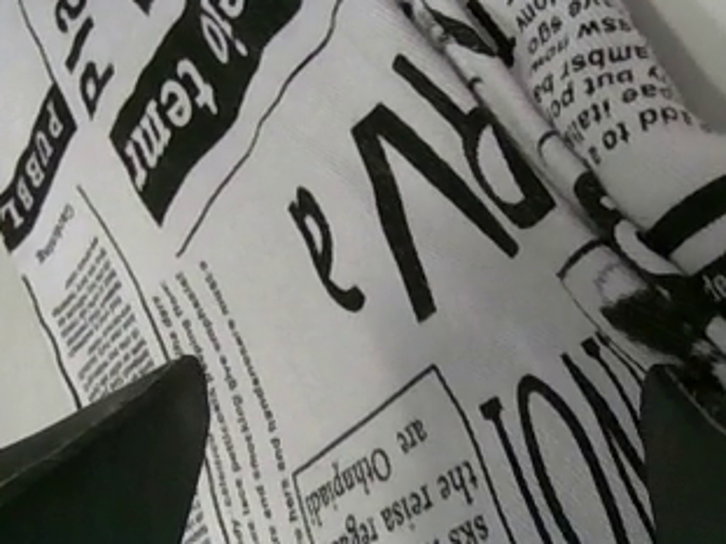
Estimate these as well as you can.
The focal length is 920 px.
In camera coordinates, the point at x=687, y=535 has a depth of 4.6 in.
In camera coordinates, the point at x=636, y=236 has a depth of 5.5 in.
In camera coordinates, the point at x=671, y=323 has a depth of 5.3 in.
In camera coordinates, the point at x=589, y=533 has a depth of 6.1 in.
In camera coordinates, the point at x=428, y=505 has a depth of 7.2 in.
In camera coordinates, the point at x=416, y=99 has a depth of 6.8 in.
